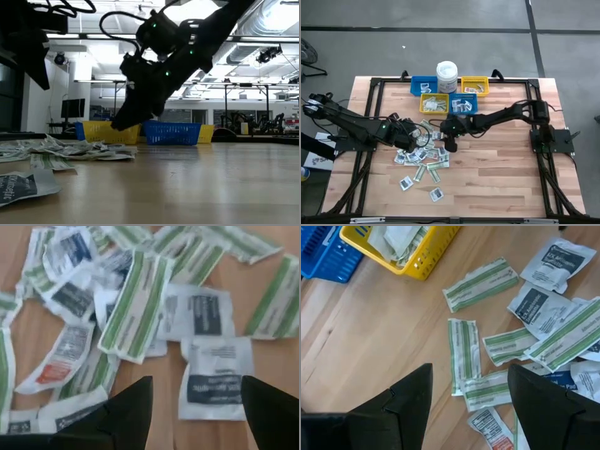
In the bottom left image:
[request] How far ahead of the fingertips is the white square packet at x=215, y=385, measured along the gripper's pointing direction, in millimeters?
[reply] 30
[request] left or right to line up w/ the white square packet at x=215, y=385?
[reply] right
